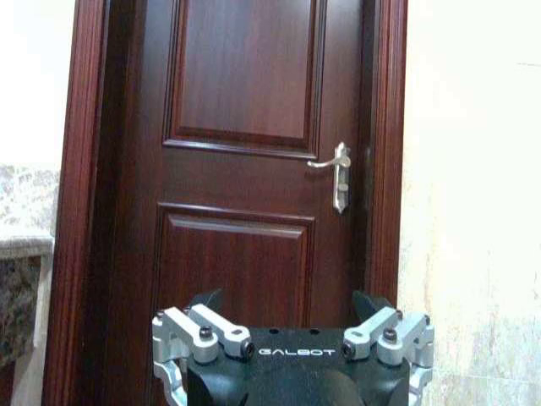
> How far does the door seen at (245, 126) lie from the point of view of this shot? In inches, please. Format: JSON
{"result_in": 31.1}
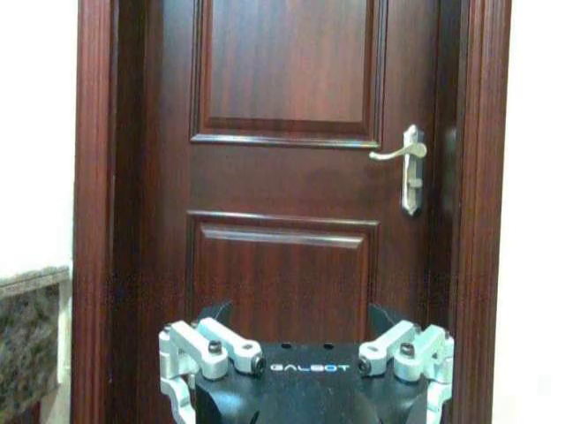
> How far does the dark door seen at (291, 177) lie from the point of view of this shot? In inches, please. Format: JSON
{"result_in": 26.1}
